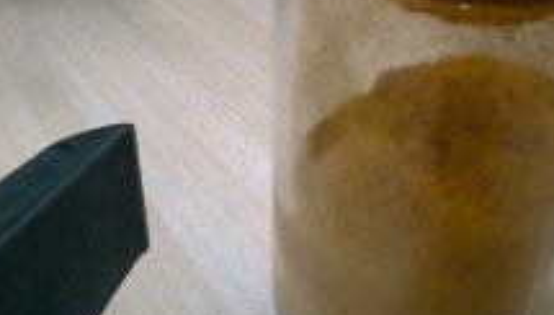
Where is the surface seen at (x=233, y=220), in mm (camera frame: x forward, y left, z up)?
(209, 15, -22)

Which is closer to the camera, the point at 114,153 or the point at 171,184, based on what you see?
the point at 114,153

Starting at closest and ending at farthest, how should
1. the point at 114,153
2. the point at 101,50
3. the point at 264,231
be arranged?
the point at 114,153 < the point at 264,231 < the point at 101,50

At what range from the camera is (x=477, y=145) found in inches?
3.65

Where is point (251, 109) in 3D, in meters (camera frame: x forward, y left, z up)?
(0.255, 0.011, 0.022)

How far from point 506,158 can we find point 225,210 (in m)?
0.135

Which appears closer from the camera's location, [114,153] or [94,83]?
[114,153]

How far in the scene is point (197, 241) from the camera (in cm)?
20.4

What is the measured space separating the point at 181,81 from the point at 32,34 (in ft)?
0.323

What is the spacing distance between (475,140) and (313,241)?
0.047m

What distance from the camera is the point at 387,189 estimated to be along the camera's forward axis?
0.104m

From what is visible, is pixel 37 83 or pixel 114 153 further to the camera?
pixel 37 83

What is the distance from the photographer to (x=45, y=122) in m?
0.256

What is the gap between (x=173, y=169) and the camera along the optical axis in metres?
0.230

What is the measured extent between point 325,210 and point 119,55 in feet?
0.675

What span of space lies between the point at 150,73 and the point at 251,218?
0.104 meters

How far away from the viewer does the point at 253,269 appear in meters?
0.193

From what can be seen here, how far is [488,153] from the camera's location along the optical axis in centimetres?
9.3

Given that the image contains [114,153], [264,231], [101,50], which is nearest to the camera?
[114,153]

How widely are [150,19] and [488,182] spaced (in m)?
0.256

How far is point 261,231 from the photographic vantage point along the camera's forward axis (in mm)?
206

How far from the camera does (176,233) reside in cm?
20.7

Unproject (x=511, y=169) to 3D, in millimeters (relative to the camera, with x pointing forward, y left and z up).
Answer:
(94, -41, -2)
